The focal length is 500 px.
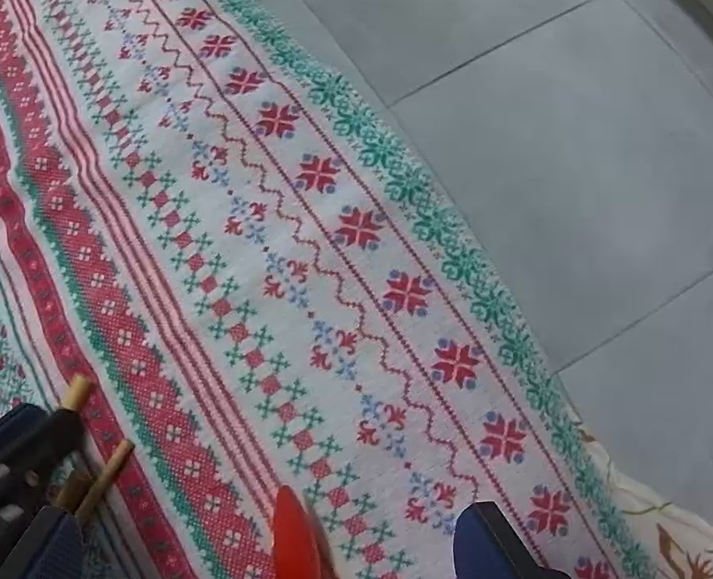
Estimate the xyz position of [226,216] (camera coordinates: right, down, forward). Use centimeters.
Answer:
(-5.0, -2.9, 21.7)

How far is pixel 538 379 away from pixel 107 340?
16.7 cm

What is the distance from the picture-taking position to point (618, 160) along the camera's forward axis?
510 mm

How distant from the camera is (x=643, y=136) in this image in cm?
51.1

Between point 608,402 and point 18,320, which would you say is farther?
point 608,402

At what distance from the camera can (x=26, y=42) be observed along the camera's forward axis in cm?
27.5

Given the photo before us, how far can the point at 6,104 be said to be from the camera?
267mm

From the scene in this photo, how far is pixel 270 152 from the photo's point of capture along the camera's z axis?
0.219 meters

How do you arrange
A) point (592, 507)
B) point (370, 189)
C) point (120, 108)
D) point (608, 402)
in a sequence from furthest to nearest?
point (608, 402)
point (120, 108)
point (370, 189)
point (592, 507)

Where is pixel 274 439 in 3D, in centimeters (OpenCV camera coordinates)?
(-2.8, 5.3, 19.4)

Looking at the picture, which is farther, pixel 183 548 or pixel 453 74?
pixel 453 74

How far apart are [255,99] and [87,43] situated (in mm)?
119

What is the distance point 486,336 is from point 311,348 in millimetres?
61

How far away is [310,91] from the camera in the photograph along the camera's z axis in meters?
0.223

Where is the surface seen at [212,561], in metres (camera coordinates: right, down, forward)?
(-0.051, 0.100, 0.187)

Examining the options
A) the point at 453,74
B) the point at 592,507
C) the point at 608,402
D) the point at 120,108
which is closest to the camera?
the point at 592,507

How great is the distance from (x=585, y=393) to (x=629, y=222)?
16.4 cm

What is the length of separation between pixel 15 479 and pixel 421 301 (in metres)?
0.152

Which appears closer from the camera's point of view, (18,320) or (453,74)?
(18,320)

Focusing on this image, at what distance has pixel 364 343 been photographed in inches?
7.72

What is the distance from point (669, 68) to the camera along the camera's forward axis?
527mm

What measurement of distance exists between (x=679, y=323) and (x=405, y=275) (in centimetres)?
38.8

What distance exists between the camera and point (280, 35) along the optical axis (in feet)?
0.800
